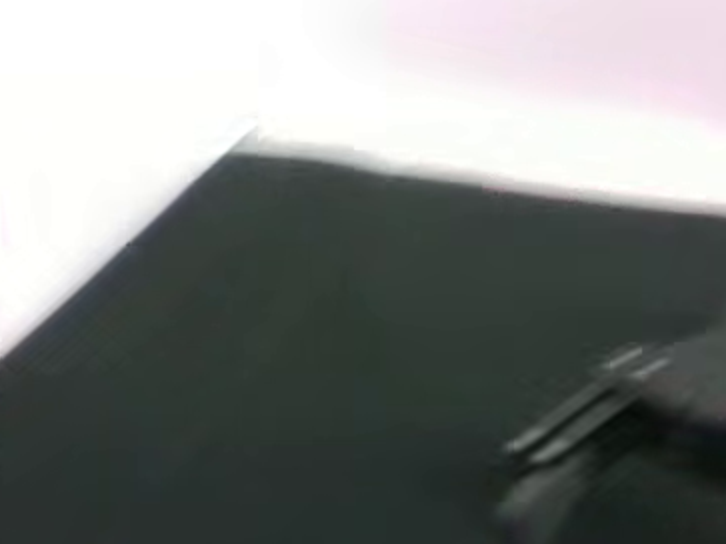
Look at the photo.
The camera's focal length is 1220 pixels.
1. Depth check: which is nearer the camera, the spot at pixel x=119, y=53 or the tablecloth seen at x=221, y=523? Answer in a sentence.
Between the spot at pixel x=119, y=53 and the tablecloth seen at x=221, y=523, the one closer to the camera is the tablecloth seen at x=221, y=523.
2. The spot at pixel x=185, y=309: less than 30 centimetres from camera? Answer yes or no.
No.
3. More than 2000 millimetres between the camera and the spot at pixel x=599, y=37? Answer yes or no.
No.
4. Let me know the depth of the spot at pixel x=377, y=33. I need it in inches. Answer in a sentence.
The distance from the camera to the spot at pixel x=377, y=33 is 33.6 inches.
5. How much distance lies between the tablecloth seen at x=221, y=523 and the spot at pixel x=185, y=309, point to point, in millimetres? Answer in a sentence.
Measured point to point, the tablecloth seen at x=221, y=523 and the spot at pixel x=185, y=309 are 182 millimetres apart.
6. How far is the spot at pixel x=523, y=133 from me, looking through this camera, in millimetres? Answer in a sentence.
The z-distance from the camera to the spot at pixel x=523, y=133 is 856 millimetres.
